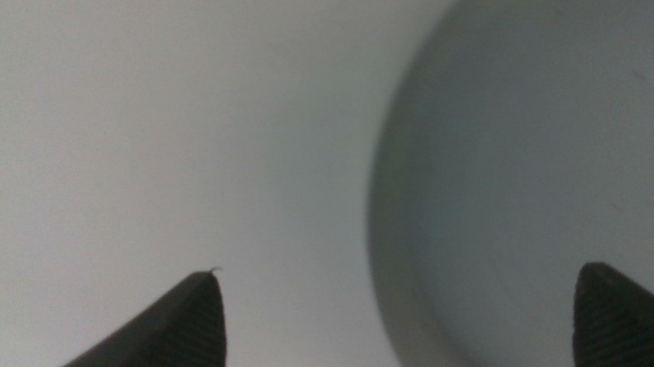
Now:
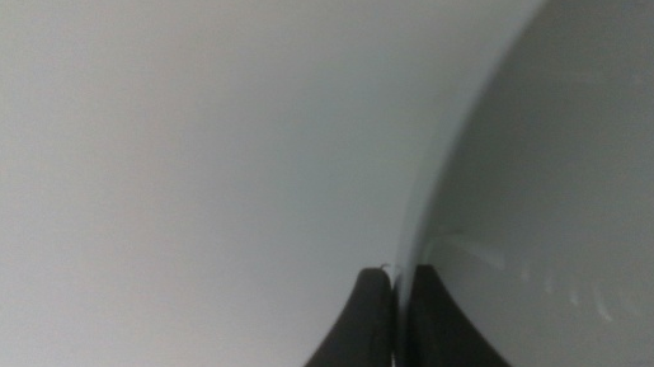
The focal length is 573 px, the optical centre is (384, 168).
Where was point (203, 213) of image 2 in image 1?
[275, 198]
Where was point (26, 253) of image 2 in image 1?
[115, 230]
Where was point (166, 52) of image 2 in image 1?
[253, 53]
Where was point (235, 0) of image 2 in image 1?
[315, 9]
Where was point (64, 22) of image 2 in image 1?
[166, 23]
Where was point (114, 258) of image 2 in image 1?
[193, 237]
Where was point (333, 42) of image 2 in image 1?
[397, 48]
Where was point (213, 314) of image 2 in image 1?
[277, 292]
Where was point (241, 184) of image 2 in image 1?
[310, 173]
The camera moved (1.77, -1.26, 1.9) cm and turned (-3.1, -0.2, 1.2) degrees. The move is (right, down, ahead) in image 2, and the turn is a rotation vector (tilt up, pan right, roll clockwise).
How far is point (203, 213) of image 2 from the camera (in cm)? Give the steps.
In image 1: (275, 198)
Lens distortion: small
Without the rotation = (275, 198) rotated by (3.1, 0.2, -1.2) degrees = (278, 169)
Parallax in x = 278 - 203 = 75 px
Pixels from centre = 278 - 384 = -106 px
Depth = (focal length · move right - pixels from centre · move ahead) / parallax = (573 · 1.77 - (-106) · 1.9) / 75 = (1014.21 - (-201.4)) / 75 = 1215.61 / 75 = 16.2 cm
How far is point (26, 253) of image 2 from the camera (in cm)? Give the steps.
In image 1: (115, 230)
Lens distortion: small
Without the rotation = (115, 230) rotated by (3.1, 0.2, -1.2) degrees = (120, 204)
Parallax in x = 120 - 26 = 94 px
Pixels from centre = 120 - 384 = -264 px
Depth = (focal length · move right - pixels from centre · move ahead) / parallax = (573 · 1.77 - (-264) · 1.9) / 94 = (1014.21 - (-501.6)) / 94 = 1515.81 / 94 = 16.1 cm
